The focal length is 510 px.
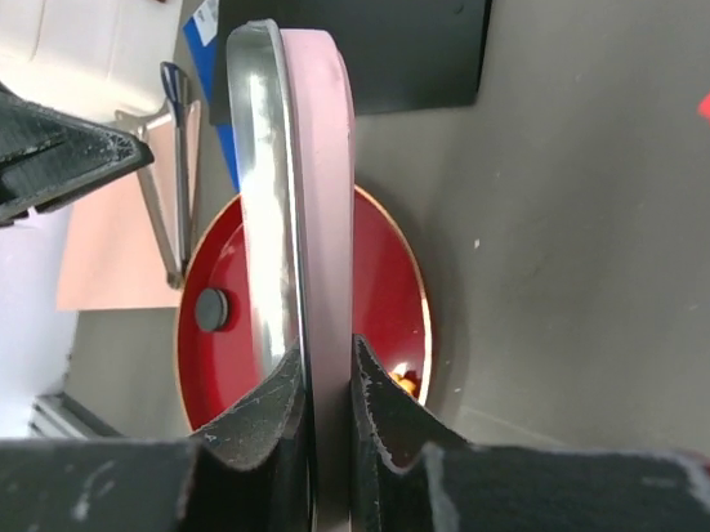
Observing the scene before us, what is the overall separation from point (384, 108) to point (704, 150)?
231 millimetres

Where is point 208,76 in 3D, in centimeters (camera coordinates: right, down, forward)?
(-16.8, -21.7, 57.6)

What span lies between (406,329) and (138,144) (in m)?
0.229

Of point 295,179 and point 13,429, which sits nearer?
point 295,179

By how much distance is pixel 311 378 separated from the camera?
0.108 m

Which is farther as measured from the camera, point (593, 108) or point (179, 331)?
point (179, 331)

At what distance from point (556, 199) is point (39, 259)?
0.733 meters

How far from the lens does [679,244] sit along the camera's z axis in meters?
0.295

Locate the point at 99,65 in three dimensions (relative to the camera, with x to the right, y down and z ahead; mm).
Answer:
(-292, -230, 571)

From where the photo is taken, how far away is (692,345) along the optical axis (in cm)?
28.6

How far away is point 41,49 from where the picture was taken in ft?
1.713

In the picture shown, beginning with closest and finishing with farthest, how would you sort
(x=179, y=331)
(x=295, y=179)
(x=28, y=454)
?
1. (x=28, y=454)
2. (x=295, y=179)
3. (x=179, y=331)

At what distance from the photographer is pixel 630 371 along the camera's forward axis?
0.302 meters

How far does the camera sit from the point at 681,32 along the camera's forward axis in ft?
1.008

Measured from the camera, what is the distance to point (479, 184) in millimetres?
374

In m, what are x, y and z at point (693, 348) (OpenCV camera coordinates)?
(0.192, 0.047, 0.285)

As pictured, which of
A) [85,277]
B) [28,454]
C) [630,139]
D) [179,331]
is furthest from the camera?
[85,277]

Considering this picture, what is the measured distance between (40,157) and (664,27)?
1.203 feet

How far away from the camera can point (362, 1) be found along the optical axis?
0.443 m

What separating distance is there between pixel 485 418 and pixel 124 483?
0.350 meters

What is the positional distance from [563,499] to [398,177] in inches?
15.59

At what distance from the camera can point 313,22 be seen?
476 mm

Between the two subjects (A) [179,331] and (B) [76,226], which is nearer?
(A) [179,331]
